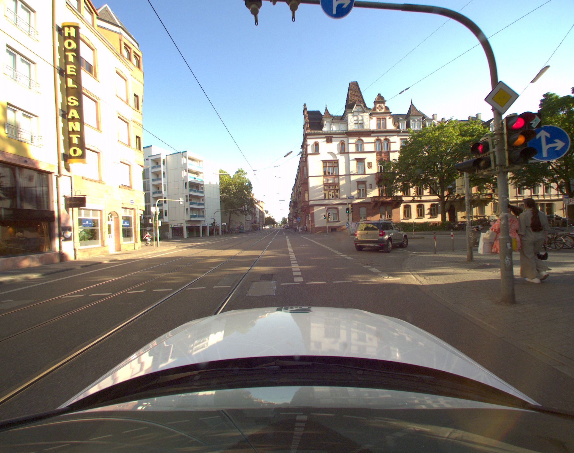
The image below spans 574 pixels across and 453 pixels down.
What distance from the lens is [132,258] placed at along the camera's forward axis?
44.4ft

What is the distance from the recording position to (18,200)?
10377mm

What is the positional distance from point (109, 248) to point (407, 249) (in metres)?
20.3

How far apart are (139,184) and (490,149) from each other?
23.0 meters

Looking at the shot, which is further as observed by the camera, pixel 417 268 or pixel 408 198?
pixel 408 198

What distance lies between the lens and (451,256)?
8572 mm

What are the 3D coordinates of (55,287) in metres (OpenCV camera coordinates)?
(-7.40, 1.93, 6.74)

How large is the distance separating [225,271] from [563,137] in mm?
8411

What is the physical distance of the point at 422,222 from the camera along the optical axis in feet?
110

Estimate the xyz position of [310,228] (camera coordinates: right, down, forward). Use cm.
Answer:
(329, 60, 3619)

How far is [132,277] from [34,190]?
9348 mm

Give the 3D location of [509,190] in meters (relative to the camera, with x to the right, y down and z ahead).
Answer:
(38.63, -6.11, 37.91)

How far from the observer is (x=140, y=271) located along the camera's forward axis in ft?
28.1

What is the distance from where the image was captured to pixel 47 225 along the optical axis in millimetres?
11560

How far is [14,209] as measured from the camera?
33.4ft

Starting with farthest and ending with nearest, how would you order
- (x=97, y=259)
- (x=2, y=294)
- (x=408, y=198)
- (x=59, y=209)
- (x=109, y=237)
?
(x=408, y=198) → (x=109, y=237) → (x=97, y=259) → (x=59, y=209) → (x=2, y=294)

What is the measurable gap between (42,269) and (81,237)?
15.4 ft

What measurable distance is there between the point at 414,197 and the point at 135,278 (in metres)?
35.8

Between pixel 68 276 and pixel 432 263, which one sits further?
pixel 68 276

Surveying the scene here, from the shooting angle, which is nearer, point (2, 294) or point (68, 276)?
point (2, 294)

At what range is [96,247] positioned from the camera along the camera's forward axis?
1467 cm

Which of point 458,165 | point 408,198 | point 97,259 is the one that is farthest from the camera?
point 408,198

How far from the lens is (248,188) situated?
68.2m
